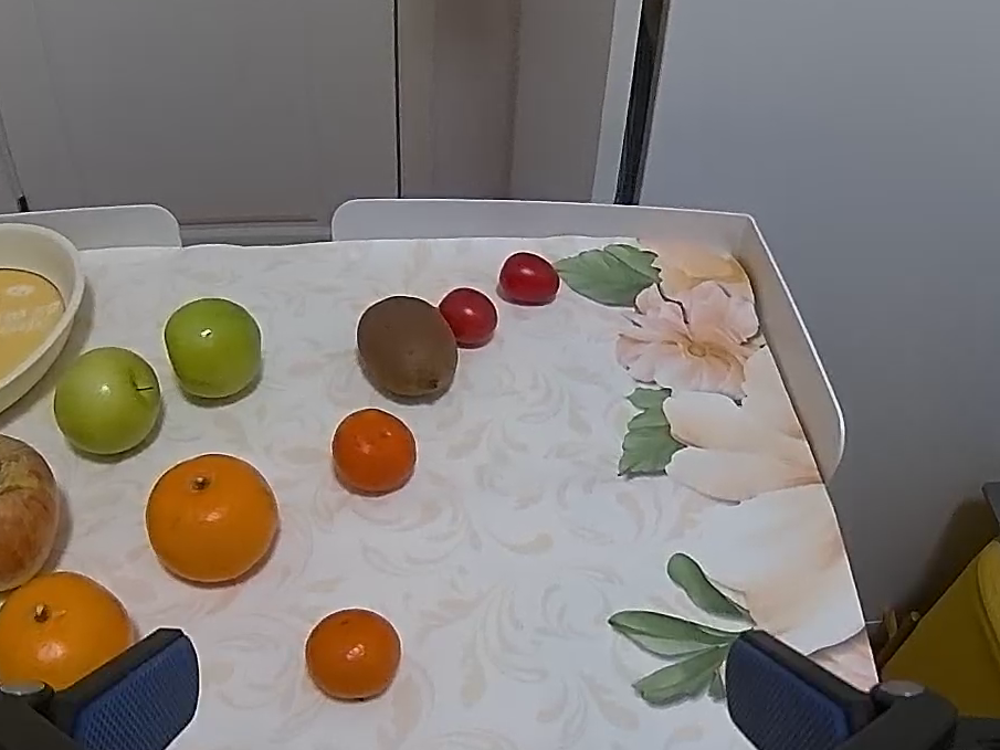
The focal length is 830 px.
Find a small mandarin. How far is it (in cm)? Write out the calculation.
Location: (353, 653)
Edge pixels: (305, 655), (401, 655)
Size in pixels = 401 - 305 = 96 px
Actual size: about 3.7 cm
Depth = focal length * actual size / size in pixels = 830 * 3.7 / 96 = 32.0 cm
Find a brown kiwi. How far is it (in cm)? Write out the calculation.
Location: (408, 347)
Edge pixels: (407, 296), (407, 402)
Size in pixels = 402 - 296 = 106 px
Actual size: about 5.8 cm
Depth = focal length * actual size / size in pixels = 830 * 5.8 / 106 = 45.4 cm
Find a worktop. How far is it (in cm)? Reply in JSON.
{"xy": [535, 537], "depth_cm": 37.7}
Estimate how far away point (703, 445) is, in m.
0.42
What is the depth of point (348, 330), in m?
0.47
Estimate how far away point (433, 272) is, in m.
0.51
